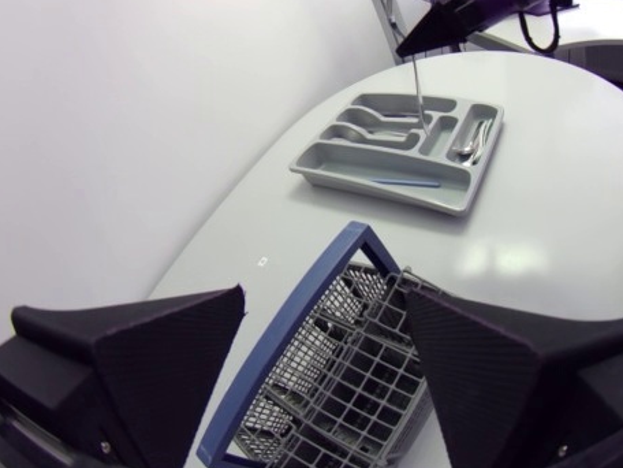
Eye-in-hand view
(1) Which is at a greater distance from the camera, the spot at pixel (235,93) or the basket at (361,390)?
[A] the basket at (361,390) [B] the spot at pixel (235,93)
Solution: [B] the spot at pixel (235,93)
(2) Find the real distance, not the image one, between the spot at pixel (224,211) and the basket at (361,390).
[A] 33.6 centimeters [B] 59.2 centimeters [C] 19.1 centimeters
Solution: [B] 59.2 centimeters
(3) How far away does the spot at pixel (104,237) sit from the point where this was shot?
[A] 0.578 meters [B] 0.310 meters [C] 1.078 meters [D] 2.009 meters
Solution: [A] 0.578 meters
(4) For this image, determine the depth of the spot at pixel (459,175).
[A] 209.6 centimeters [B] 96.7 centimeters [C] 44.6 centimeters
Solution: [C] 44.6 centimeters
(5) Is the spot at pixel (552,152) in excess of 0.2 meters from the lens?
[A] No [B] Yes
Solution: [B] Yes
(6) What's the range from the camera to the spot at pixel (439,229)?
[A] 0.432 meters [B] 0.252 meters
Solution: [A] 0.432 meters
